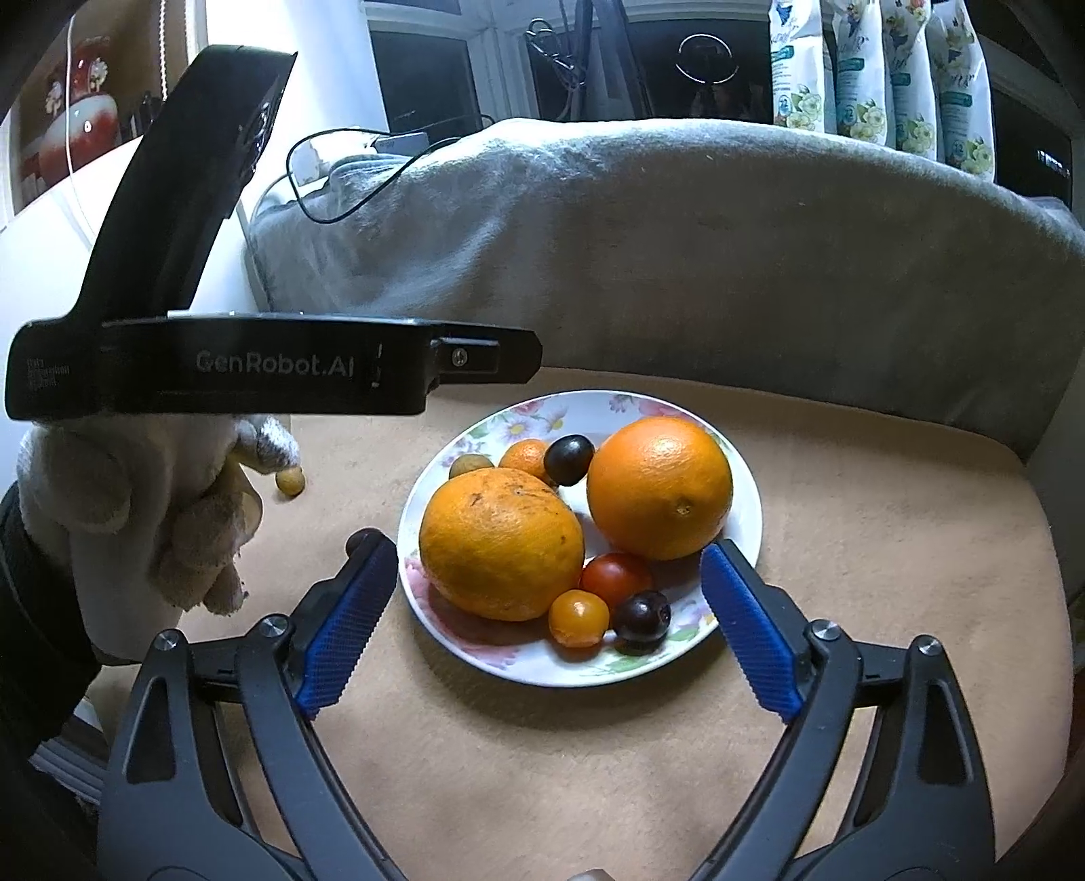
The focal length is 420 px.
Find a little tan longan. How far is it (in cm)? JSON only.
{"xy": [290, 482], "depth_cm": 27.5}
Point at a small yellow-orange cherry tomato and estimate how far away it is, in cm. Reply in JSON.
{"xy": [578, 617], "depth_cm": 14.3}
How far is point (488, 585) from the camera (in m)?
0.146
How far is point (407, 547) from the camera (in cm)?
19.4
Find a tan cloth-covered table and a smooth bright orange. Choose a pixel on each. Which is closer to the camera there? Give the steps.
Tan cloth-covered table: pixel (848, 543), depth ~ 17.3 cm
Smooth bright orange: pixel (660, 486), depth ~ 15.2 cm
Depths: 15.2 < 17.3
Closer to the camera: smooth bright orange
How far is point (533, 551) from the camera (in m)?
0.150
